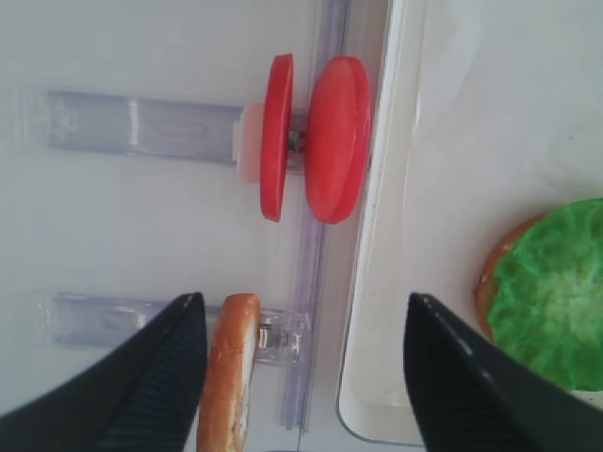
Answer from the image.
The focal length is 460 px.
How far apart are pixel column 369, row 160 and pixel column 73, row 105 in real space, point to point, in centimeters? 18 cm.
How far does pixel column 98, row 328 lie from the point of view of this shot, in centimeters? 30 cm.
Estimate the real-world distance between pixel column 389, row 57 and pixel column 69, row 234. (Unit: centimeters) 22 cm.
